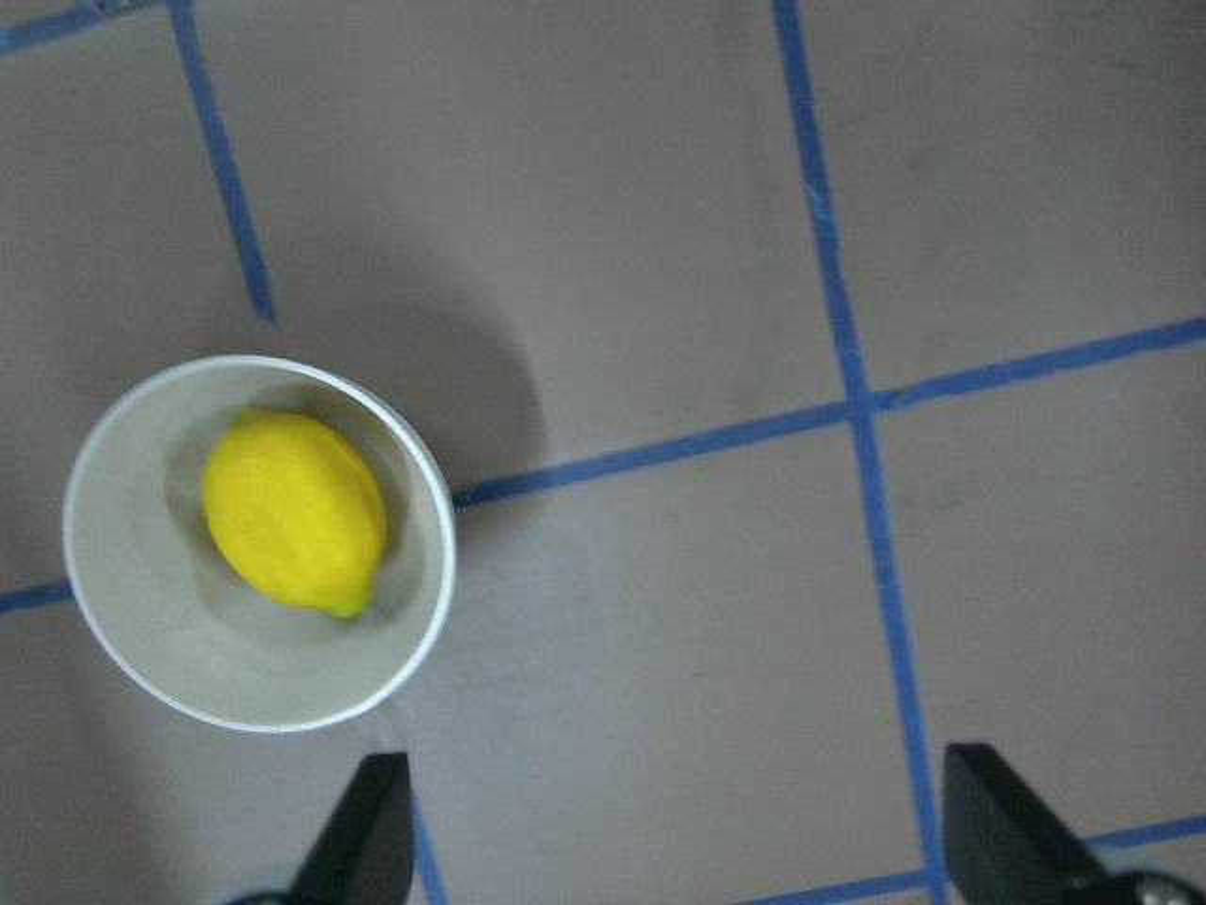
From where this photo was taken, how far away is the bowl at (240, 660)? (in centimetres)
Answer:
approximately 37.4 cm
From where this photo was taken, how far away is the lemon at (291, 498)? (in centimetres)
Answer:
approximately 34.0 cm
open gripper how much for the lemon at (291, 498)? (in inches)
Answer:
approximately 2.9 in
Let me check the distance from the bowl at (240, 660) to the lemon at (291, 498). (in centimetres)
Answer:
approximately 8.6 cm
